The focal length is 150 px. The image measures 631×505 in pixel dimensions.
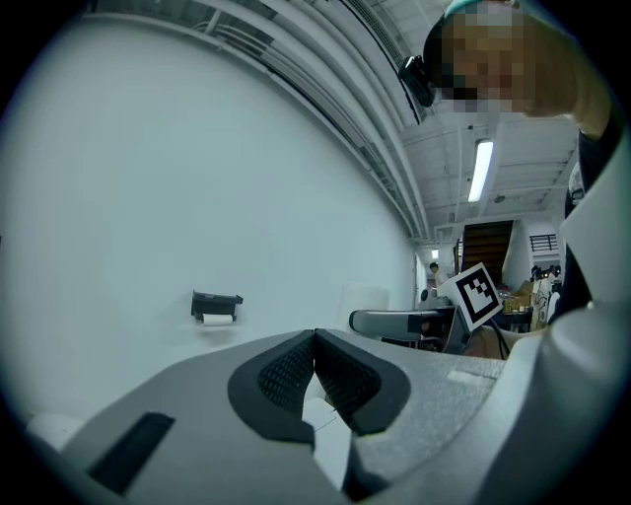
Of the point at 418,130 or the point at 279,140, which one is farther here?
the point at 418,130

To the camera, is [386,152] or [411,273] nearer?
[386,152]

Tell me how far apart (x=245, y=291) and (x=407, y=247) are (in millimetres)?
3955

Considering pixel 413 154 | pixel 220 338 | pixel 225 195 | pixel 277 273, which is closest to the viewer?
pixel 220 338

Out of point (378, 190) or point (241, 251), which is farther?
point (378, 190)

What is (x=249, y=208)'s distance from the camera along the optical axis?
670mm

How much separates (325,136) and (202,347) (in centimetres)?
177.2

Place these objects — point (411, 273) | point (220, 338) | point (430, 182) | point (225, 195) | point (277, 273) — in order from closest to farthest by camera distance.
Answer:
point (220, 338)
point (225, 195)
point (277, 273)
point (430, 182)
point (411, 273)

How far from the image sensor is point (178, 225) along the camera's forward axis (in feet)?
1.45

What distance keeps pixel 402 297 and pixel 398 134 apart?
2861 mm

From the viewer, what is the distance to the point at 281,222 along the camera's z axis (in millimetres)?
802

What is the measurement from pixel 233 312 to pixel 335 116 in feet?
5.85

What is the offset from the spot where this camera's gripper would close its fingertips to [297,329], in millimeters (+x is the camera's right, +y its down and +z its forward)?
(-116, 399, 697)

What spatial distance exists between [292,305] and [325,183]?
3.075 feet

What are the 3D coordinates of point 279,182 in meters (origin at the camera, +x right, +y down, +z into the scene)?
(-0.211, -0.406, 0.809)

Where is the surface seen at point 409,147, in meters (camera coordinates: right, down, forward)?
(1.281, -1.437, 1.585)

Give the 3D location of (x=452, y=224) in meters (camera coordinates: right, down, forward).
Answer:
(3.256, -0.673, 2.797)

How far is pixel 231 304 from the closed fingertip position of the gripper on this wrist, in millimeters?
600

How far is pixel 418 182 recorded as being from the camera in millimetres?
2190

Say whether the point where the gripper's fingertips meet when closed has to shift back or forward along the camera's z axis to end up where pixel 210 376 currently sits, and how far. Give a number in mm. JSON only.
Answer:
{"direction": "back", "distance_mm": 60}

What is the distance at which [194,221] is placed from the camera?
19.17 inches

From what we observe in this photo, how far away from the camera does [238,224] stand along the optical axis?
0.62 m

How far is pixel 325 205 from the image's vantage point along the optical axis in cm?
111.1

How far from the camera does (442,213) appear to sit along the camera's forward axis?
9.287ft

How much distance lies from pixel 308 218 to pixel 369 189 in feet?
4.29

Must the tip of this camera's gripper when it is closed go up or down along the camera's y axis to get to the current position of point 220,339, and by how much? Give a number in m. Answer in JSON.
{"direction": "down", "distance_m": 0.313}

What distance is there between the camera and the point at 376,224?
186.9cm
